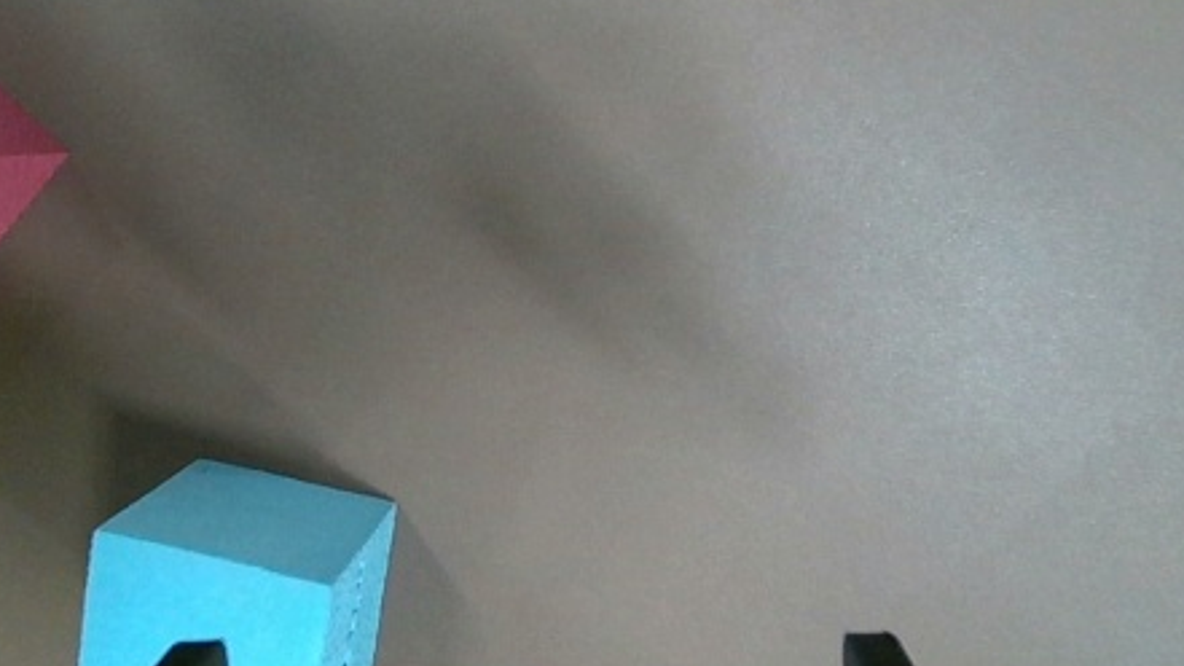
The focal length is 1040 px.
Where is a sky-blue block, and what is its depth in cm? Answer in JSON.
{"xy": [264, 562], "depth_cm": 24.4}
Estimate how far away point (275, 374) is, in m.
0.300
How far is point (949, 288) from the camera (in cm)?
28.1
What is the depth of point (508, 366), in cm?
29.4
